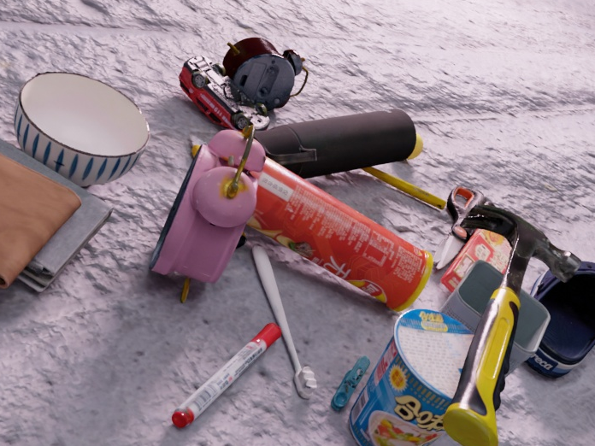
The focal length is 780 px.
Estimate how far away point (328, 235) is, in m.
0.75
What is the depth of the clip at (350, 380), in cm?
69.3
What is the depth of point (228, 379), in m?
0.63
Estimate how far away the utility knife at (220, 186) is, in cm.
81.0
